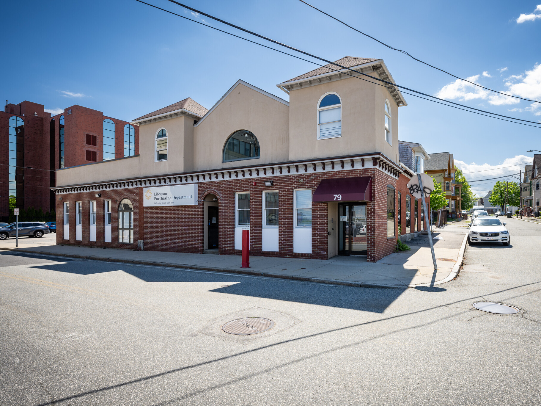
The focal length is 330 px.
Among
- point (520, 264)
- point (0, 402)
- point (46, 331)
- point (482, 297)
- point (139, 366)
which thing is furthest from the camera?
point (520, 264)

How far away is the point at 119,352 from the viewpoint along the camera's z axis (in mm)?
4389

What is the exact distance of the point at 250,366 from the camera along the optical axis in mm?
3925

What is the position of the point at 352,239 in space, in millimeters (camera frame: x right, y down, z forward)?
(3436, 1516, 13730)

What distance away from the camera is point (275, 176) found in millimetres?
13951

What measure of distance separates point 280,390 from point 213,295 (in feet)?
15.1

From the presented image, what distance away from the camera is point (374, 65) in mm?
11983

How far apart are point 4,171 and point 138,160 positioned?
45667mm

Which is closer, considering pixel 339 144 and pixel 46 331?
pixel 46 331

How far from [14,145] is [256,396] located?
211ft

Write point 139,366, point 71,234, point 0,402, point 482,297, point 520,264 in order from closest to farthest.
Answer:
1. point 0,402
2. point 139,366
3. point 482,297
4. point 520,264
5. point 71,234

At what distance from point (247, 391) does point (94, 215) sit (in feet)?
69.9

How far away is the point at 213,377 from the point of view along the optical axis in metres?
3.64

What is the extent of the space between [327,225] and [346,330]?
7870 millimetres

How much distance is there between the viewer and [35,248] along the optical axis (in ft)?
67.1

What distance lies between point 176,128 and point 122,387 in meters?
15.3

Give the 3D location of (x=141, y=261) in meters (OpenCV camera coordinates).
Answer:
(-5.30, 2.39, 13.69)

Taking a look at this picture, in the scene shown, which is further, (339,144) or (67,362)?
(339,144)

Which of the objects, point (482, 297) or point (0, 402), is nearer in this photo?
point (0, 402)

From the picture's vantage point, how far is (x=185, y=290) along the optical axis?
822 centimetres

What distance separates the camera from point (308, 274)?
9739mm

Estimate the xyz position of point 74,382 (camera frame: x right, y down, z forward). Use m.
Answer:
(-2.12, 1.94, 3.62)

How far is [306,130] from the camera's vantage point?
13.4 meters
